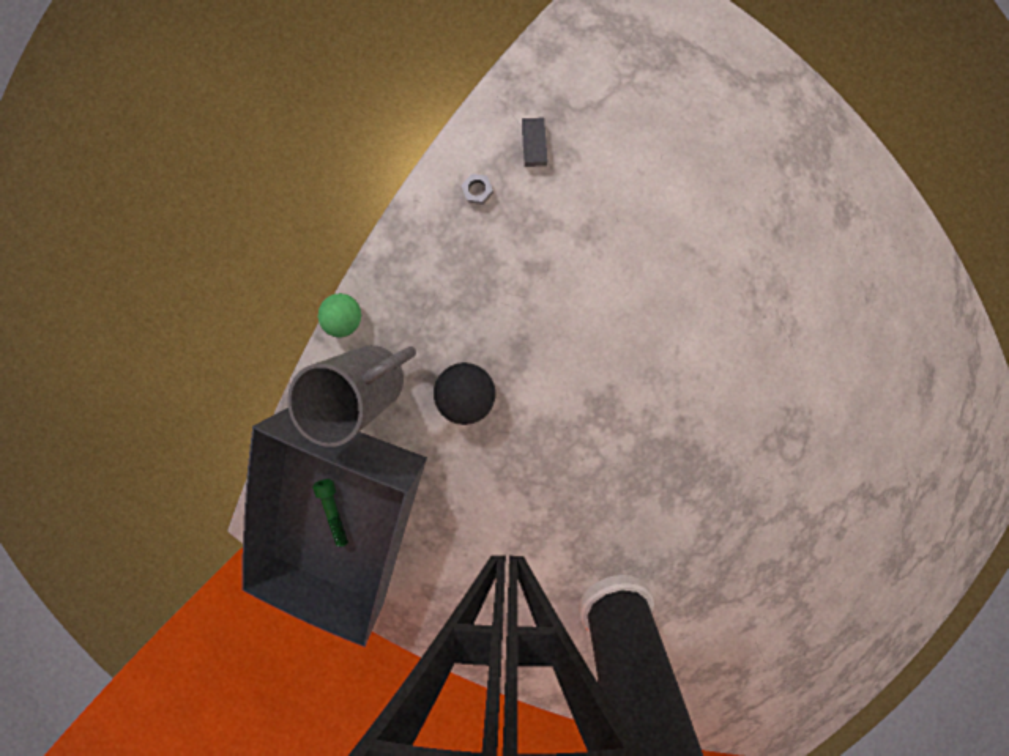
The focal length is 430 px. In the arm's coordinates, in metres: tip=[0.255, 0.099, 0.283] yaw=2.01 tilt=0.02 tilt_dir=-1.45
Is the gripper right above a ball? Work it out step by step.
Ball: pixel (464, 394)
Spot straight below the gripper: (518, 364)
Offset right in the picture ≈ -0.045 m
Offset up in the picture ≈ -0.018 m
Picture right, in the arm's axes = (cos(yaw), sin(yaw)) = (cos(2.01), sin(2.01)) = (-0.425, 0.905)
Picture up, in the arm's axes = (-sin(yaw), cos(yaw)) = (-0.905, -0.425)
Move = offset right * picture right + offset up * picture up = -0.045 * (-0.425, 0.905) + (-0.018) * (-0.905, -0.425) = (0.035, -0.033) m
New position = tip + move = (0.255, 0.099) + (0.035, -0.033) = (0.290, 0.066) m
Length of the move = sqrt(0.035^2 + (-0.033)^2) = 0.048 m
Lined up (within 0.02 m)? 0.048 >= 0.02, so no
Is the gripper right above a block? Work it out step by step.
Block: pixel (533, 142)
Spot straight below the gripper: (518, 364)
Offset right in the picture ≈ 0.009 m
Offset up in the picture ≈ 0.212 m
Picture right, in the arm's axes = (cos(yaw), sin(yaw)) = (cos(2.01), sin(2.01)) = (-0.425, 0.905)
Picture up, in the arm's axes = (-sin(yaw), cos(yaw)) = (-0.905, -0.425)
Move = offset right * picture right + offset up * picture up = 0.009 * (-0.425, 0.905) + 0.212 * (-0.905, -0.425) = (-0.196, -0.082) m
New position = tip + move = (0.255, 0.099) + (-0.196, -0.082) = (0.059, 0.017) m
Length of the move = sqrt((-0.196)^2 + (-0.082)^2) = 0.212 m
Lined up (within 0.02 m)? 0.212 >= 0.02, so no
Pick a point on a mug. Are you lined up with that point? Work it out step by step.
Mug: pixel (335, 399)
Spot straight below the gripper: (518, 364)
Offset right in the picture ≈ -0.173 m
Offset up in the picture ≈ -0.032 m
Picture right, in the arm's axes = (cos(yaw), sin(yaw)) = (cos(2.01), sin(2.01)) = (-0.425, 0.905)
Picture up, in the arm's axes = (-sin(yaw), cos(yaw)) = (-0.905, -0.425)
Move = offset right * picture right + offset up * picture up = -0.173 * (-0.425, 0.905) + (-0.032) * (-0.905, -0.425) = (0.102, -0.143) m
New position = tip + move = (0.255, 0.099) + (0.102, -0.143) = (0.357, -0.044) m
Length of the move = sqrt(0.102^2 + (-0.143)^2) = 0.176 m
Lined up (within 0.02 m)? 0.176 >= 0.02, so no
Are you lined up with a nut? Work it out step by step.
Nut: pixel (470, 183)
Spot straight below the gripper: (518, 364)
Offset right in the picture ≈ -0.048 m
Offset up in the picture ≈ 0.172 m
Picture right, in the arm's axes = (cos(yaw), sin(yaw)) = (cos(2.01), sin(2.01)) = (-0.425, 0.905)
Picture up, in the arm's axes = (-sin(yaw), cos(yaw)) = (-0.905, -0.425)
Move = offset right * picture right + offset up * picture up = -0.048 * (-0.425, 0.905) + 0.172 * (-0.905, -0.425) = (-0.135, -0.117) m
New position = tip + move = (0.255, 0.099) + (-0.135, -0.117) = (0.120, -0.018) m
Length of the move = sqrt((-0.135)^2 + (-0.117)^2) = 0.179 m
Lined up (within 0.02 m)? 0.179 >= 0.02, so no
